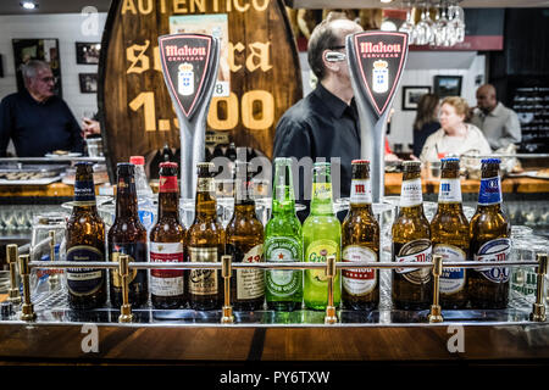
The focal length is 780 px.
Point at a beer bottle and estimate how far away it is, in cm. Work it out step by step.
Location: (283, 243)
Edge pixels: (282, 157), (283, 310)
Span in the image = sqrt((283 - 282)^2 + (310 - 157)^2) = 153 px
Actual span: about 26.1 cm
Distance = focal length * actual span / span in the image = 780 * 26.1 / 153 = 133.1 cm
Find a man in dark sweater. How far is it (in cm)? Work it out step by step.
Location: (325, 113)
Edge pixels: (303, 216), (334, 14)
Span in the image = sqrt((334 - 303)^2 + (216 - 14)^2) = 204 px
Actual span: about 57.3 cm
Distance = focal length * actual span / span in the image = 780 * 57.3 / 204 = 219.1 cm
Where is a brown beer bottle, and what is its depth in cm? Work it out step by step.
Location: (360, 243)
Edge pixels: (360, 160), (360, 308)
Span in the image = 308 - 160 = 148 px
Actual span: about 25.6 cm
Distance = focal length * actual span / span in the image = 780 * 25.6 / 148 = 134.9 cm
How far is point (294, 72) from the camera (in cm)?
251.2
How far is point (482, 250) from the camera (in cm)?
133.5
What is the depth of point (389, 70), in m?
1.449
